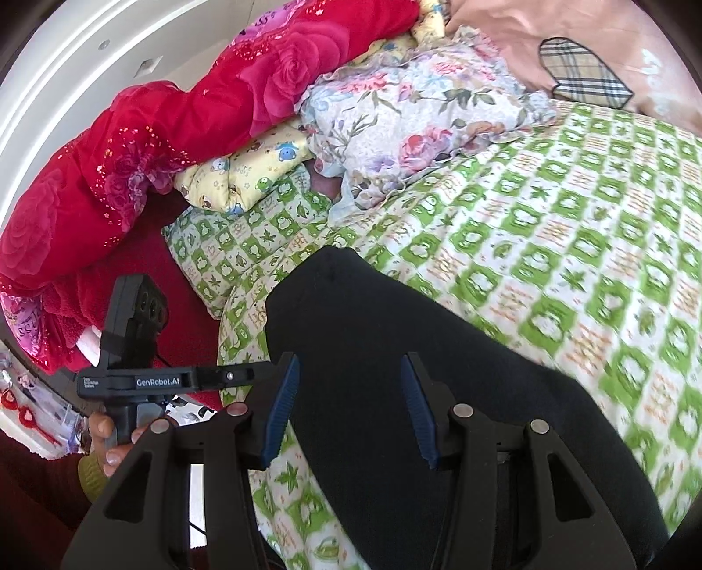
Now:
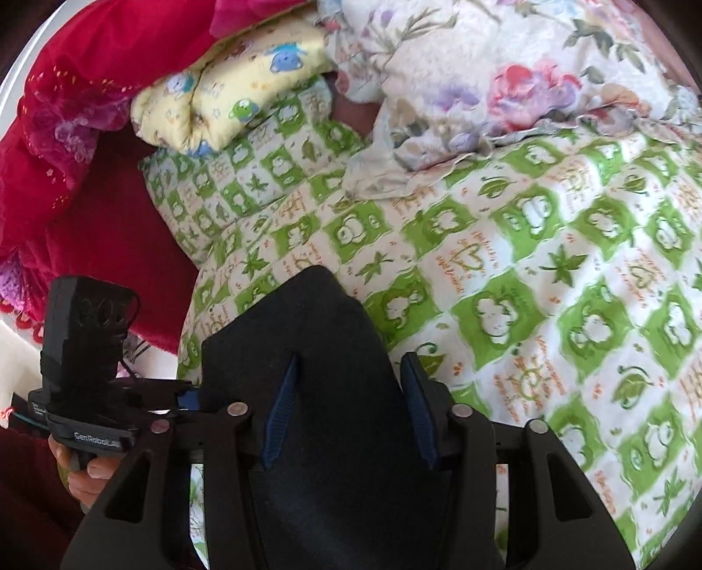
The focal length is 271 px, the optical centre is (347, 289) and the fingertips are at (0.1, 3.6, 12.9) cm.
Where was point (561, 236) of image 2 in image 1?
[445, 210]
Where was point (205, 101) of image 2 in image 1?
[238, 177]
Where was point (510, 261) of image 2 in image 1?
[421, 227]
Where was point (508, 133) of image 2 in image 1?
[413, 174]
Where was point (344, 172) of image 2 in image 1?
[326, 219]
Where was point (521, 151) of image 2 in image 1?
[421, 182]
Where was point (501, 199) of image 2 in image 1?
[412, 205]
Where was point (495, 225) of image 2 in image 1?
[409, 215]
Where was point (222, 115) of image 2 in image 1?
[250, 187]
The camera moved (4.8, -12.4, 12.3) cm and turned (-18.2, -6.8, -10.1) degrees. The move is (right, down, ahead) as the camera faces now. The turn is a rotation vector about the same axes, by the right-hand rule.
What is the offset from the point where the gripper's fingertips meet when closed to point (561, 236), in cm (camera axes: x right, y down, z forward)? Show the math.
Match in image 1: (445, 210)
Lens distortion: large, but it has little effect on this depth
Without the rotation = (445, 210) rotated by (18.2, 6.8, 10.1) degrees = (526, 122)
Parallax in y = 122 - 236 = -114 px
Pixels from centre = 122 - 289 = -167 px
Depth = (focal length * move down - pixels from centre * move ahead) / parallax = (271 * (-12.4) - (-167) * 12.3) / (-114) = (-3360.4 - (-2054.1)) / (-114) = -1306.3 / (-114) = 11.5 cm
Right of the camera ≈ 12.1 cm
Down from the camera ≈ -3.0 cm
From the fingertips = (right, down, depth) - fingertips = (12.1, -3.0, 11.5) - (0.1, 3.6, 12.9) = (12.0, -6.6, -1.4) cm
Between the fingers? no
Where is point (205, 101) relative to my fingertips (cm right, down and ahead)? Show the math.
Match in image 1: (238, 177)
Lens distortion: too large to triangulate
Estimated depth ≈ 17.8 cm
Right of the camera ≈ -13.1 cm
Down from the camera ≈ -17.4 cm
From the fingertips = (right, down, depth) - fingertips = (-13.1, -17.4, 17.8) - (0.1, 3.6, 12.9) = (-13.2, -21.0, 4.9) cm
Between the fingers? no
